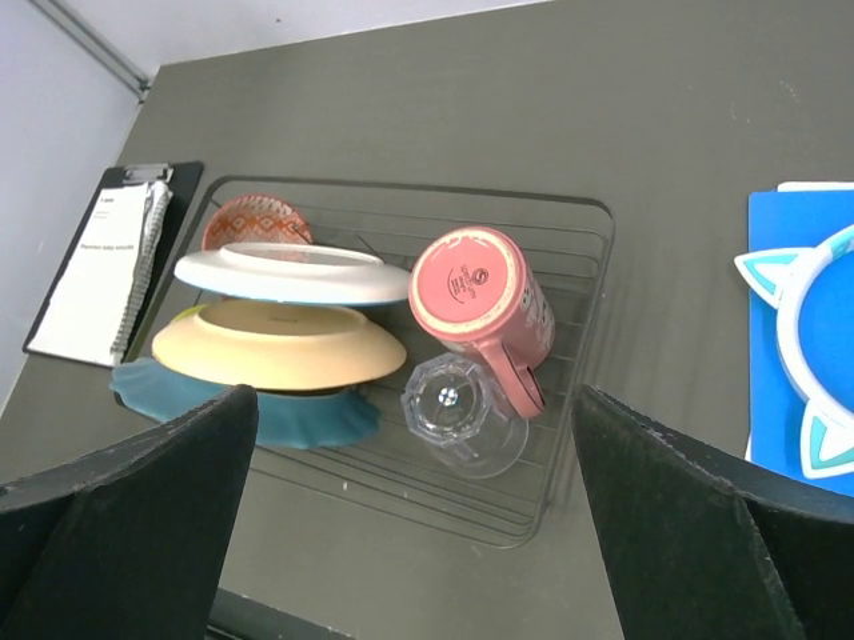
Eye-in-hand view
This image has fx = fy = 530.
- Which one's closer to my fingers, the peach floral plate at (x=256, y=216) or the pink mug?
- It would be the pink mug.
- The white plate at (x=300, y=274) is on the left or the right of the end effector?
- Confirmed: left.
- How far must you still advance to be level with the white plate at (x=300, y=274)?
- About 19.5 cm.
